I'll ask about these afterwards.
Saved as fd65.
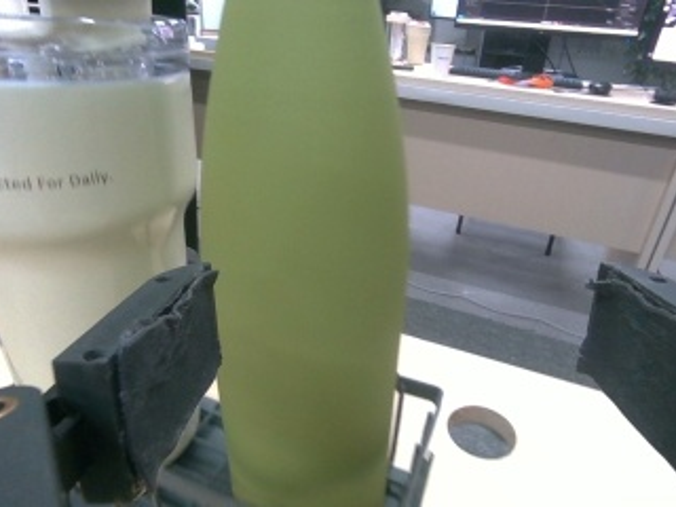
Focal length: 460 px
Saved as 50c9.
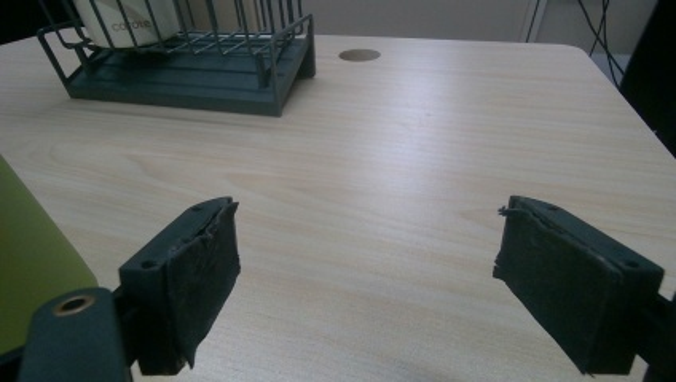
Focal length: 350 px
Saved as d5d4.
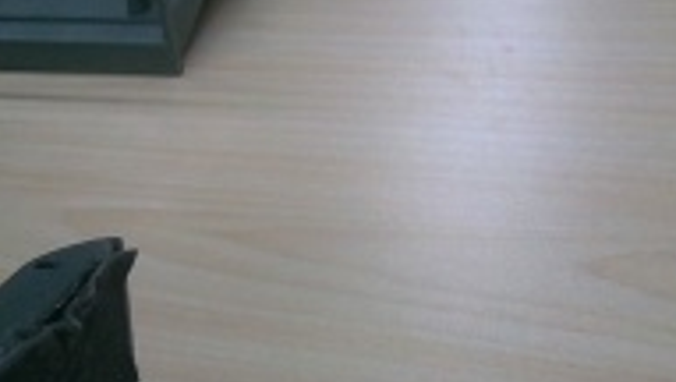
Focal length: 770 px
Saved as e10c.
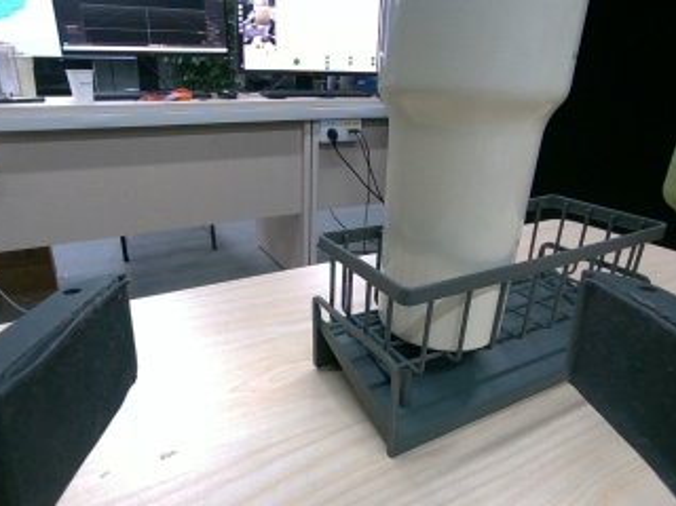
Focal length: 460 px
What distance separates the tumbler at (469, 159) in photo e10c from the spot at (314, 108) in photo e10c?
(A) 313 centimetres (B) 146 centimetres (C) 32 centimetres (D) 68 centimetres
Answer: (B)
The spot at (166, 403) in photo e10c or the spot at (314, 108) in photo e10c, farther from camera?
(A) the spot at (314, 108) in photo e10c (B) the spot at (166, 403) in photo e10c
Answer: (A)
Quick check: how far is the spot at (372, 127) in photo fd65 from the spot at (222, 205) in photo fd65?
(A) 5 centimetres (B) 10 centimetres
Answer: (A)
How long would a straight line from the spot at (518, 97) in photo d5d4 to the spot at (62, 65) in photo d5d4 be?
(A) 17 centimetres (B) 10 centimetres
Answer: (A)
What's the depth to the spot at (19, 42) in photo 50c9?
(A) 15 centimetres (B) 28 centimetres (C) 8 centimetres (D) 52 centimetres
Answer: (D)
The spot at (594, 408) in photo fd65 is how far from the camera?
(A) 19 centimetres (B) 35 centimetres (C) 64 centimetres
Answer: (B)
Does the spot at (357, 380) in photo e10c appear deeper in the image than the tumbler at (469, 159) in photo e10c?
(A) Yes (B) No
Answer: (A)
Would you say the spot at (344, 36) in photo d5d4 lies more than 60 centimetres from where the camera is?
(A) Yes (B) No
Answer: (B)
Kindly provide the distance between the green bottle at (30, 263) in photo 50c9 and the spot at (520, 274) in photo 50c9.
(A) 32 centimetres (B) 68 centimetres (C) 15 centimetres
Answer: (C)
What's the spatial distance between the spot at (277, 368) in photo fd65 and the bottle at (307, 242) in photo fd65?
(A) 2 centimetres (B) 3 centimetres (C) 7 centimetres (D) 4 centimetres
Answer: (D)
